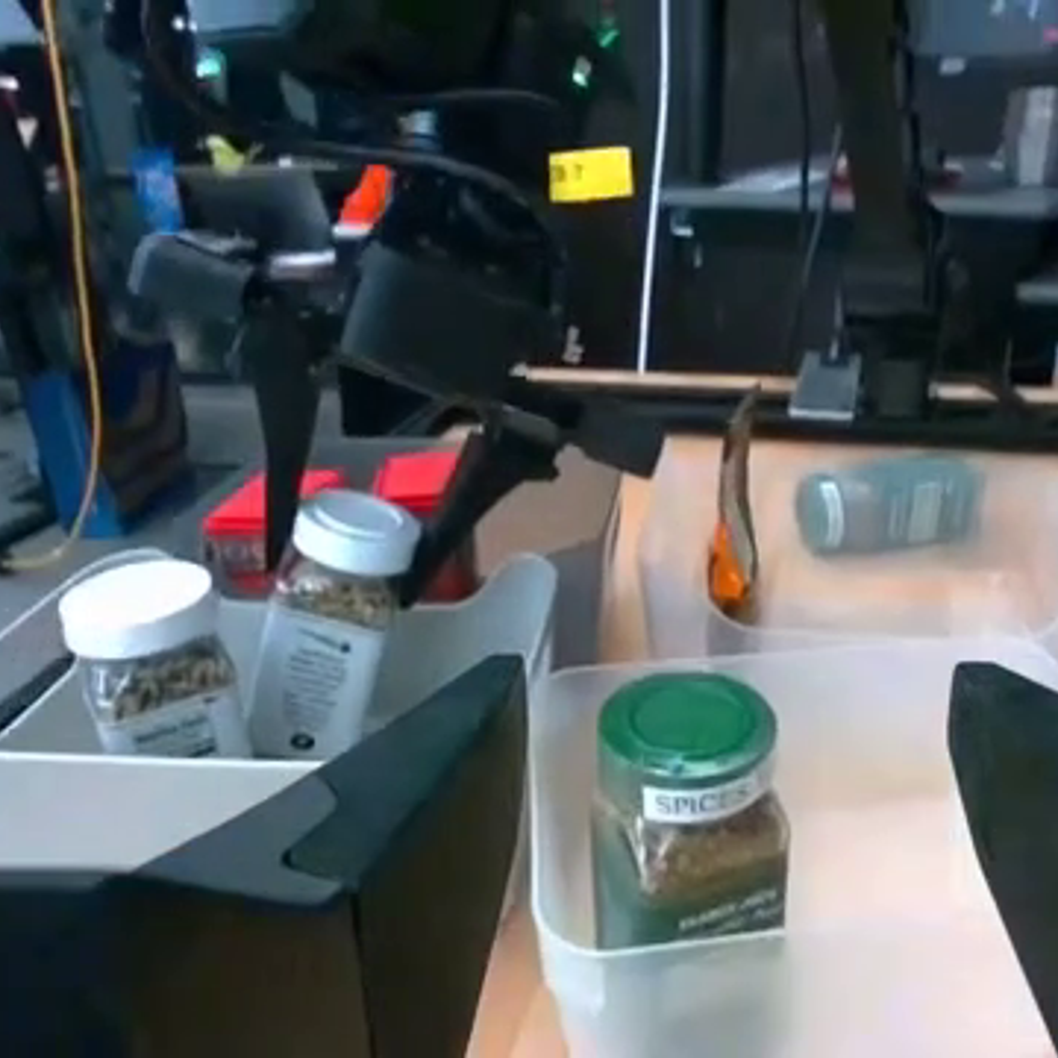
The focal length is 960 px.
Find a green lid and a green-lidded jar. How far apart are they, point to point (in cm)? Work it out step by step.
Green lid: at (689, 724), depth ~ 23.3 cm
Green-lidded jar: at (689, 812), depth ~ 22.0 cm
Difference in the image plane ~ 1.8 cm
Depth difference = 23.3 - 22.0 = 1.3 cm
Distance = sqrt(difference in the image plane**2 + depth difference**2) = sqrt(1.8**2 + 1.3**2) = 2.2 cm
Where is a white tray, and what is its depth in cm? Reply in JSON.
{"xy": [42, 803], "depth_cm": 28.0}
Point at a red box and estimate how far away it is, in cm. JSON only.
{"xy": [239, 518], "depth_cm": 40.7}
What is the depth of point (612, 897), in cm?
23.9
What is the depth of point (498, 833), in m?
0.091
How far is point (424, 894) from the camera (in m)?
0.072
